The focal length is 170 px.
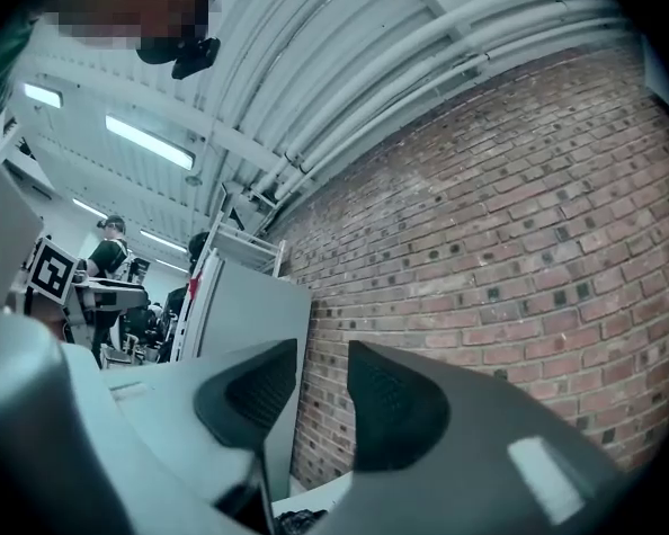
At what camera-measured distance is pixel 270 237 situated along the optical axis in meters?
2.044

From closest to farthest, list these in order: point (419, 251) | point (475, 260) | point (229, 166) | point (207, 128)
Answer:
1. point (475, 260)
2. point (419, 251)
3. point (207, 128)
4. point (229, 166)

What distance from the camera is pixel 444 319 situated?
49.1cm

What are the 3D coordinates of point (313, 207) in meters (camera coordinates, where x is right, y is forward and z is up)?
(-0.179, 1.418, 0.520)

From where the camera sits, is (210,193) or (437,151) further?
(210,193)

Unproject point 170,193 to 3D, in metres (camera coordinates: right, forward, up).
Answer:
(-2.627, 1.895, 1.166)

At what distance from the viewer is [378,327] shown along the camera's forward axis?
0.653 m

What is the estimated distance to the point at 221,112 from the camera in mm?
1002

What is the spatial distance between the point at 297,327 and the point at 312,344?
15.5 cm

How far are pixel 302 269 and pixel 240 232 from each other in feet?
1.860

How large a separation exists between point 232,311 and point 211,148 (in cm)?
190.4

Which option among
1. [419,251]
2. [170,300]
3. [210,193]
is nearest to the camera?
[419,251]

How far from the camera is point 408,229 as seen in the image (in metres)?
0.693

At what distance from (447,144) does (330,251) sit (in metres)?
0.861

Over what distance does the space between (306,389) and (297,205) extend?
161.9 cm

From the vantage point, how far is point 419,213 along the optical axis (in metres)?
0.670

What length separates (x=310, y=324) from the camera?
3.120 feet

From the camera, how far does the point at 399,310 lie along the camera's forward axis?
61.6cm

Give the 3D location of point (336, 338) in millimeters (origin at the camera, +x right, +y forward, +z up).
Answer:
(10, 785, -339)

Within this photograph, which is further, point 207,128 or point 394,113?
point 207,128

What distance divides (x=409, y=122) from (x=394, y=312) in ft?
3.875

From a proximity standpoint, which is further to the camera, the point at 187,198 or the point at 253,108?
the point at 187,198

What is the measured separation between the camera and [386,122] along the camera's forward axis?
919 millimetres
